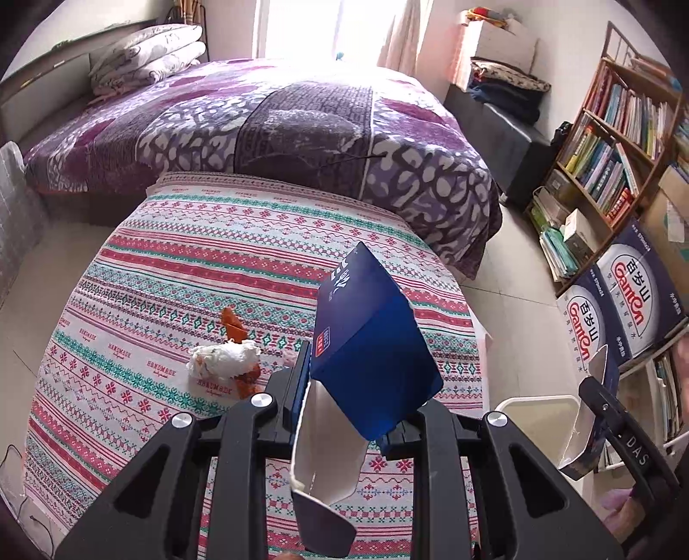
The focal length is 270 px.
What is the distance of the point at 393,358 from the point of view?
0.070 meters

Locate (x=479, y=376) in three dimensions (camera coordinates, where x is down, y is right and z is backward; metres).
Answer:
(0.113, 0.172, -0.280)

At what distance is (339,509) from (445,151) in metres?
0.591

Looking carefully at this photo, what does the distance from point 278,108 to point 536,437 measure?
0.839 m

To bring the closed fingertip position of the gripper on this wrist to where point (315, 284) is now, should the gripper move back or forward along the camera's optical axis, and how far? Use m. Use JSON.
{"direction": "forward", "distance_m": 0.195}

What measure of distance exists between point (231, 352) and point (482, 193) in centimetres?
51.8

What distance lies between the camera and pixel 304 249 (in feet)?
1.150

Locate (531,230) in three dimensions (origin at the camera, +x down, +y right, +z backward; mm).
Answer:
(-259, 910, -1001)

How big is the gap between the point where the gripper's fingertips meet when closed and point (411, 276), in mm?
255

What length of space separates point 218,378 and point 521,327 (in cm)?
80.4

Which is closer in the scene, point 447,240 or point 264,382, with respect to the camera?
point 264,382

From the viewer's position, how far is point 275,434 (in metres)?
0.067

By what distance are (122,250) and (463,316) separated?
0.526 metres

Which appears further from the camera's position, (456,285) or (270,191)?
(270,191)

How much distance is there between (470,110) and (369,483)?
6.451 ft

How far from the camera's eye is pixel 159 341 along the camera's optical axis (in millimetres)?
253

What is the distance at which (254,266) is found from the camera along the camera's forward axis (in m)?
0.325

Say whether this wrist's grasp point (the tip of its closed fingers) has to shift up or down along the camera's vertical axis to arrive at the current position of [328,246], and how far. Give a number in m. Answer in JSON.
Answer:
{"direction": "up", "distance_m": 0.089}

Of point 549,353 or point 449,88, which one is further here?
point 449,88

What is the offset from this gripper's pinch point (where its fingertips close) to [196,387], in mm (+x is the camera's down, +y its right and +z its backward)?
(72, -150, -105)

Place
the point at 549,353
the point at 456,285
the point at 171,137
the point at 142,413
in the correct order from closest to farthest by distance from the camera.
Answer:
the point at 142,413 < the point at 456,285 < the point at 171,137 < the point at 549,353

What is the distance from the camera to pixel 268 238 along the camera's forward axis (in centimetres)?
35.3

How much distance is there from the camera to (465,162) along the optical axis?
0.454 m

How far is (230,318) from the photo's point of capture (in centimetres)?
25.9

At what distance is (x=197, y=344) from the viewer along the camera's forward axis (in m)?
0.262

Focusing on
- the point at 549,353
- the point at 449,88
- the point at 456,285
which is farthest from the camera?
the point at 449,88

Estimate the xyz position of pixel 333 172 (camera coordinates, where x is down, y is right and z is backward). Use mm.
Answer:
(-209, -10, -460)
